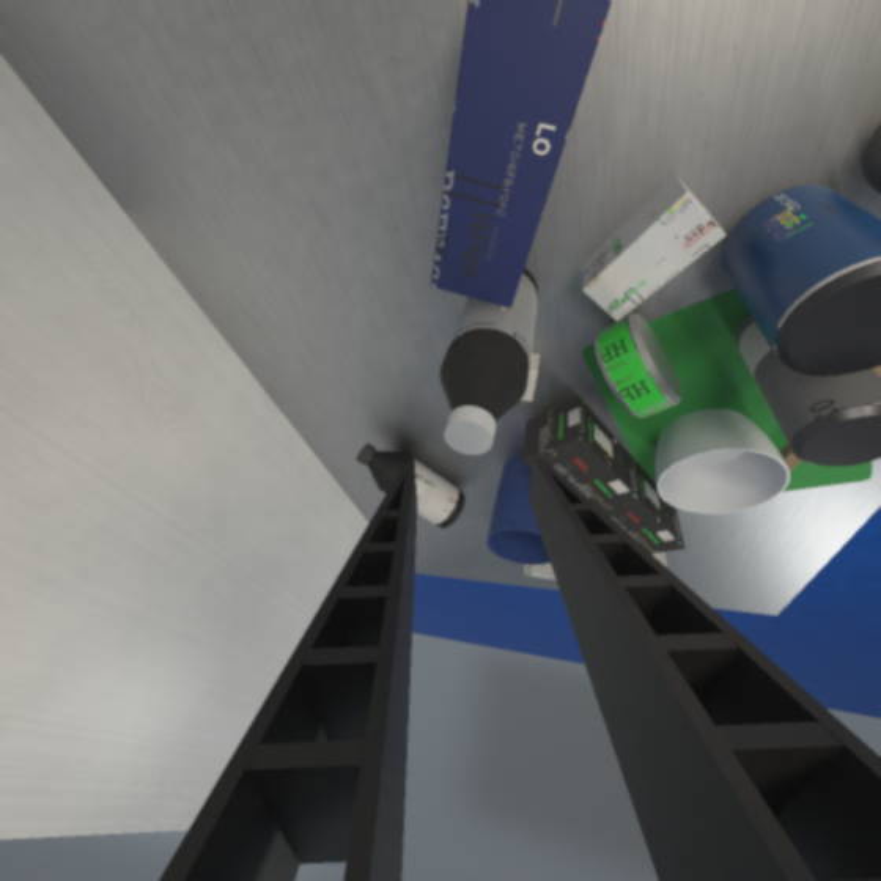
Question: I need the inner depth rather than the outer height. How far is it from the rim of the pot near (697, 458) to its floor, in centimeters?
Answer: 5.8 centimetres

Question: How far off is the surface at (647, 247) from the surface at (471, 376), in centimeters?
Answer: 15.2 centimetres

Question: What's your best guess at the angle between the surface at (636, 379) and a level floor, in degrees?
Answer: 24°

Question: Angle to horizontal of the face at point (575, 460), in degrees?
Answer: 0°

